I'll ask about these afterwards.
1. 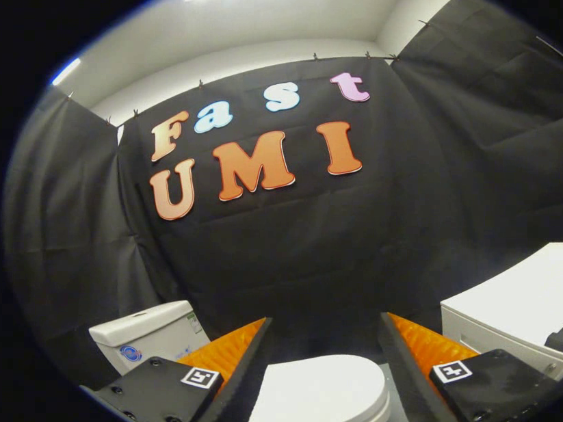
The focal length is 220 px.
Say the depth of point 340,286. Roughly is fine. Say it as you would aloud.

One thousand twenty-seven millimetres.

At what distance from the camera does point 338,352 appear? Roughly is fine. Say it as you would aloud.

Nine hundred seventy-eight millimetres.

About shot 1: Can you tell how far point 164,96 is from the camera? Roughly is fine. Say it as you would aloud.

One thousand four hundred sixty-five millimetres.

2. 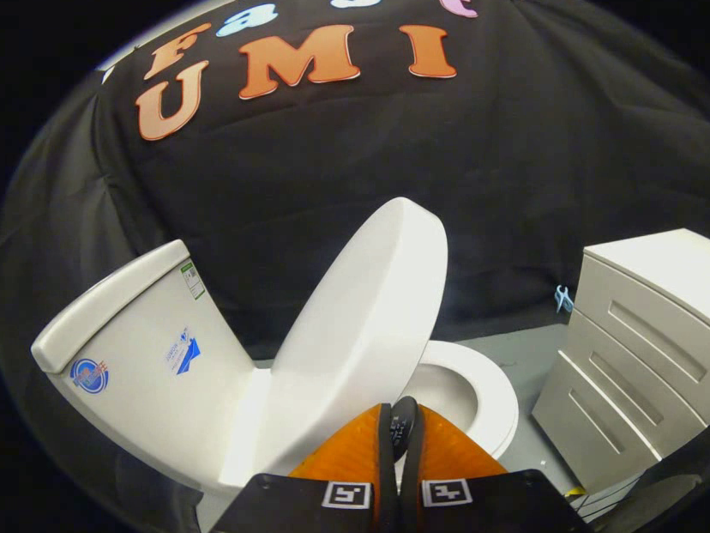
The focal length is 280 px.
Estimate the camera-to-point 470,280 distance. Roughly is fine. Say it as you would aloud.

One thousand ninety-six millimetres.

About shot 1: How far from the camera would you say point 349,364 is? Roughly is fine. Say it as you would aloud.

Four hundred forty-four millimetres.

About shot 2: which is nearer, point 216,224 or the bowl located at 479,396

The bowl located at 479,396.

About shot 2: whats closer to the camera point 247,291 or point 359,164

Point 359,164.

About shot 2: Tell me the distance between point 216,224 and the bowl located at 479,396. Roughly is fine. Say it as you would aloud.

One thousand twenty millimetres.

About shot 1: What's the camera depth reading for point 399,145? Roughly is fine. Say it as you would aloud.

One thousand fifty-nine millimetres.

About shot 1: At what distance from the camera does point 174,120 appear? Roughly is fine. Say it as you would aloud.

One thousand three hundred forty-five millimetres.

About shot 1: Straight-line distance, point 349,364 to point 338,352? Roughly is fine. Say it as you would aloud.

Six hundred ninety-four millimetres.

